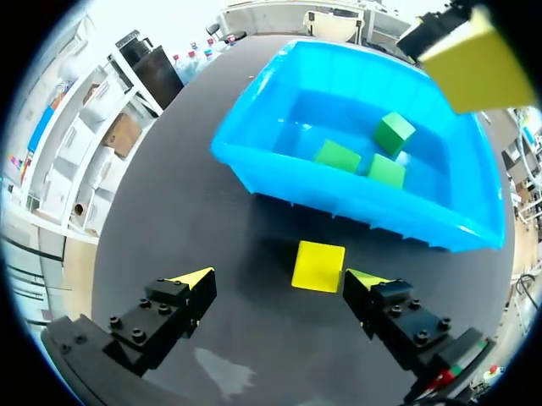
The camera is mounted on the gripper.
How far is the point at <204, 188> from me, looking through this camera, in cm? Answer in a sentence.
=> The camera is 16.6 centimeters from the point at <204, 188>.
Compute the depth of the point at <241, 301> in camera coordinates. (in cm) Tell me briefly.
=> 13.0 centimeters from the camera.
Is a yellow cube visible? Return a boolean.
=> True
